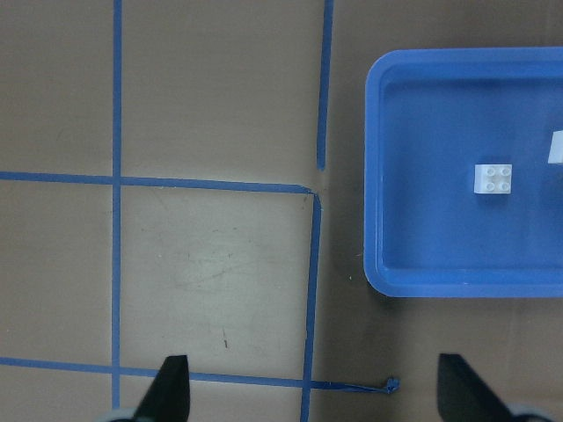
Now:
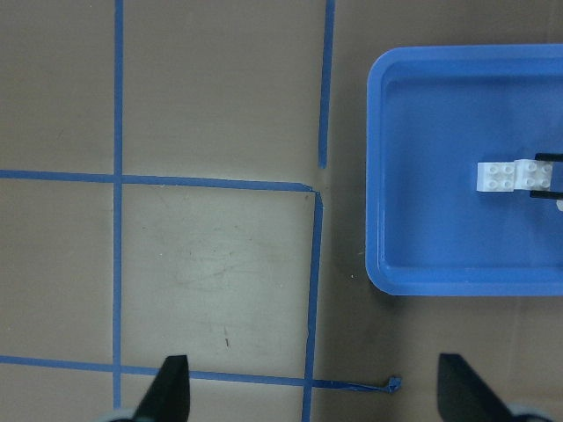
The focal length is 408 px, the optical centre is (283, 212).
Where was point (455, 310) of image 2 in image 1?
[453, 312]
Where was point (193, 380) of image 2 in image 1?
[192, 381]
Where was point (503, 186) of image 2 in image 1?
[500, 188]
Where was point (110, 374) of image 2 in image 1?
[109, 375]
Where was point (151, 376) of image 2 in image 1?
[150, 378]
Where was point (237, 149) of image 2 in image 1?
[235, 150]
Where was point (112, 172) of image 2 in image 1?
[110, 174]
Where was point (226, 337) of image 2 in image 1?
[225, 338]
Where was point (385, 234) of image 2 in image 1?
[384, 235]
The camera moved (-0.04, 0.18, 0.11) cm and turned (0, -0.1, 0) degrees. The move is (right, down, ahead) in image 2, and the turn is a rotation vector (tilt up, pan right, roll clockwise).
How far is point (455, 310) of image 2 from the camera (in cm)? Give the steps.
Match in image 1: (453, 312)
Lens distortion: small
Without the rotation = (453, 312) rotated by (0, 0.1, 0) degrees = (454, 312)
Disparity in y = 312 - 310 = 2 px, too small to triangulate
Depth ≈ 48.3 cm
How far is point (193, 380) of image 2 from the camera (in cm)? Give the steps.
Match in image 1: (192, 381)
Lens distortion: small
Without the rotation = (192, 381) rotated by (0, 0.1, 0) degrees = (193, 381)
Disparity in y = 381 - 380 = 1 px, too small to triangulate
Depth ≈ 51.2 cm
